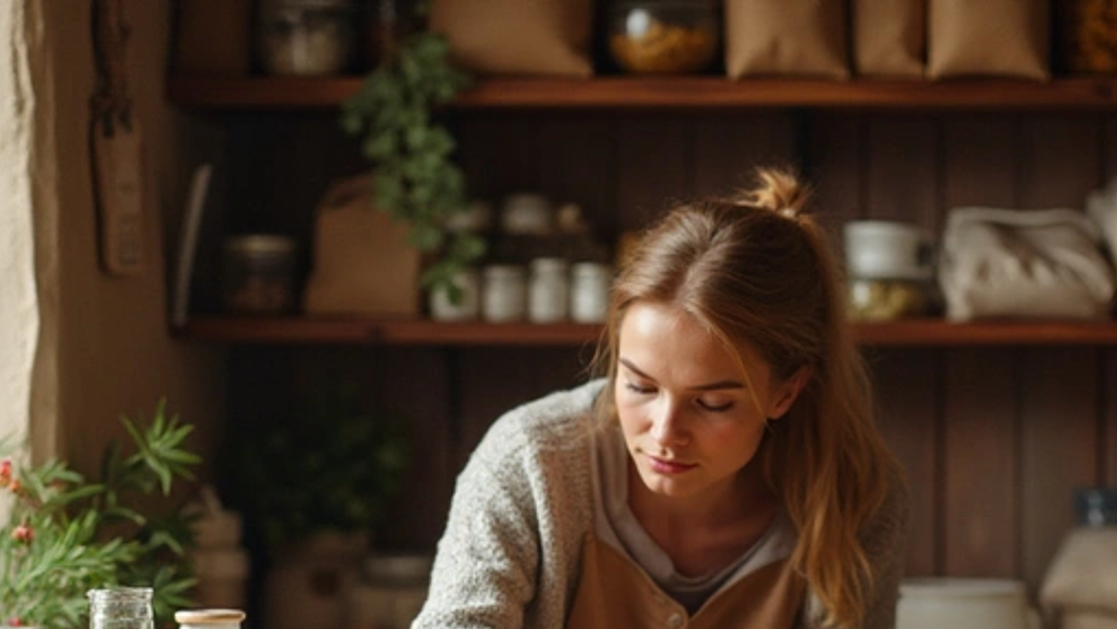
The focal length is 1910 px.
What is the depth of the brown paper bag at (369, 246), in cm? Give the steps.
Edges: (365, 174), (366, 318)
Actual size ≈ 27.1 cm
Size in pixels = √((366 - 365)² + (318 - 174)²) = 144 px
Depth = focal length × actual size / size in pixels = 1910 × 27.1 / 144 = 359.5 cm
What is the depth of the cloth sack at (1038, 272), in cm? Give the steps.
Edges: (938, 273), (1112, 270)
Actual size ≈ 31.9 cm
Size in pixels = √((1112 - 938)² + (273 - 270)²) = 174 px
Depth = focal length × actual size / size in pixels = 1910 × 31.9 / 174 = 350.2 cm
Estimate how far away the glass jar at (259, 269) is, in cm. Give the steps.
Edges: (259, 234), (259, 313)
Actual size ≈ 15.1 cm
Size in pixels = 313 - 234 = 79 px
Depth = focal length × actual size / size in pixels = 1910 × 15.1 / 79 = 365.1 cm
